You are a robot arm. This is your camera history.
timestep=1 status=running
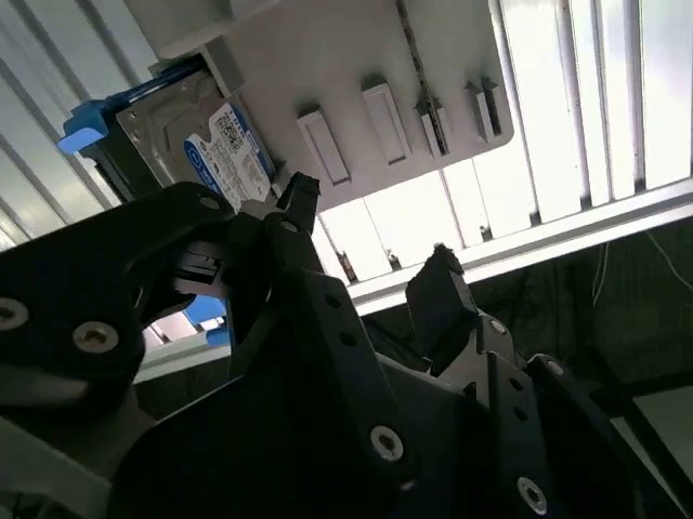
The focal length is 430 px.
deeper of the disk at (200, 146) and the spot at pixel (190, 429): disk at (200, 146)
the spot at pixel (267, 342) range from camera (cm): 9.0
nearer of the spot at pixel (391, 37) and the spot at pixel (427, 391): spot at pixel (427, 391)
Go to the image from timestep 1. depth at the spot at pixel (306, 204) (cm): 13.2
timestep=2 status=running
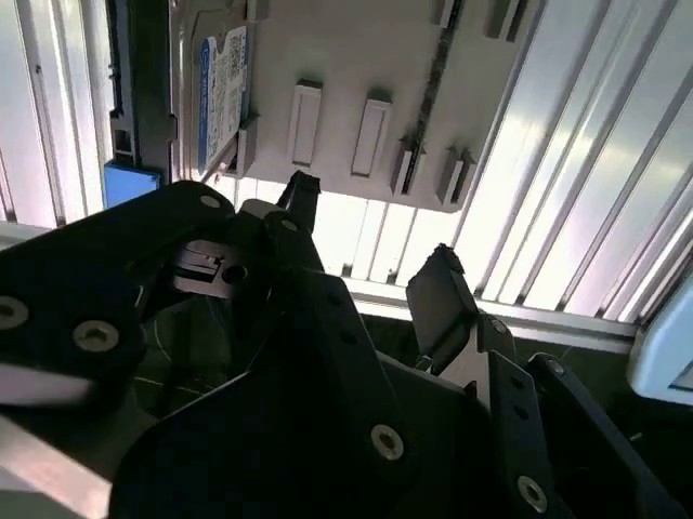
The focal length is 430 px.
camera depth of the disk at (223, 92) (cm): 21.5
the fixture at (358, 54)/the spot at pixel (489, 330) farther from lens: fixture at (358, 54)
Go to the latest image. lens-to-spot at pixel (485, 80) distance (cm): 28.4
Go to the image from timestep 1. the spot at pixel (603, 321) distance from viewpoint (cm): 146.7
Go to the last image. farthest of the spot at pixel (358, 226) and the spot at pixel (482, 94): spot at pixel (358, 226)
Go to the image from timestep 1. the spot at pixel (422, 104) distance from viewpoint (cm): 28.8
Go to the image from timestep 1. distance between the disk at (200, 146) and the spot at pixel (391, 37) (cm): 14.5
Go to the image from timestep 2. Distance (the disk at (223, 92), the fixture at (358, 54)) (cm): 10.3
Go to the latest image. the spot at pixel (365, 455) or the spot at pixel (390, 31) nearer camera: spot at pixel (365, 455)
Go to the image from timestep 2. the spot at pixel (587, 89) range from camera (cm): 29.3
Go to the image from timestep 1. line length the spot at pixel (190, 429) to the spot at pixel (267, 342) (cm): 3.0
